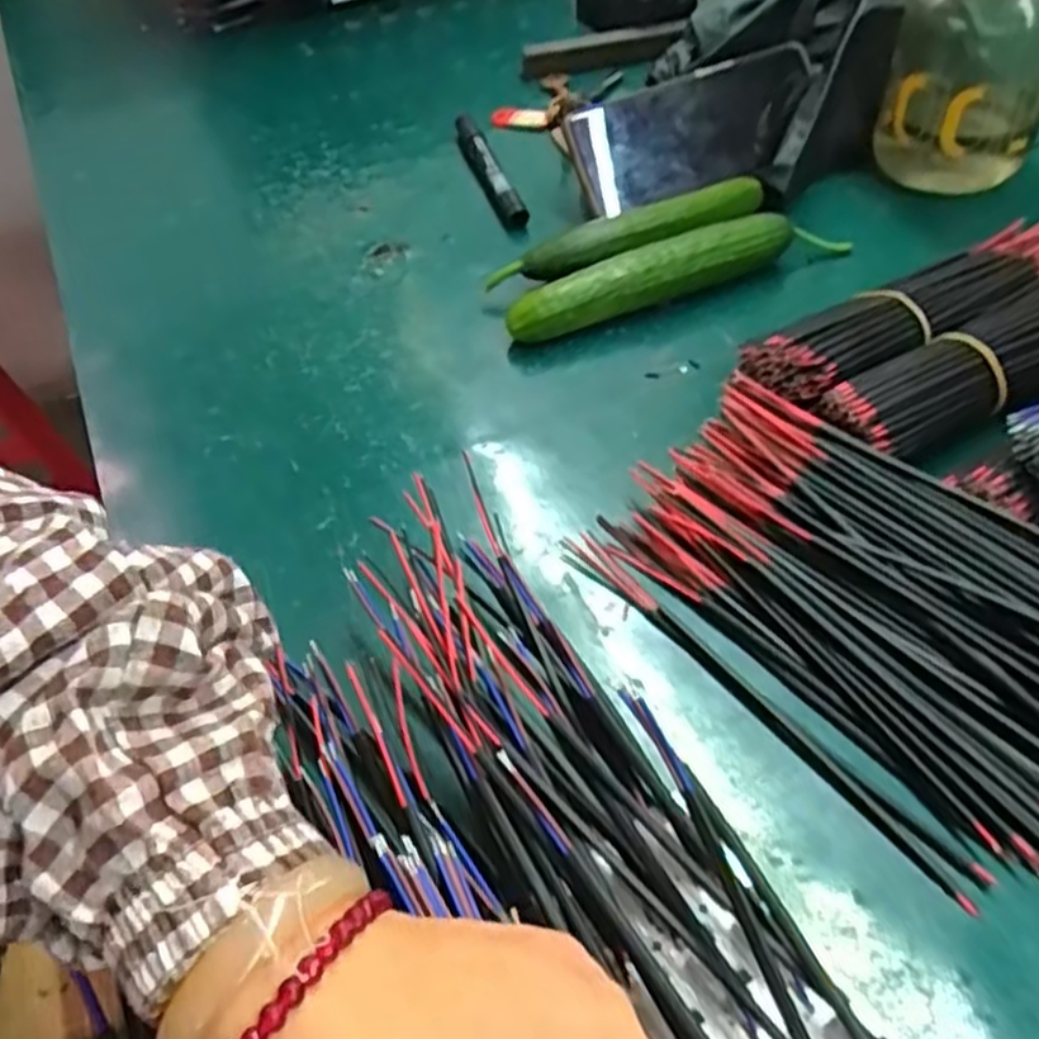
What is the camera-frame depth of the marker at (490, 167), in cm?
60.8
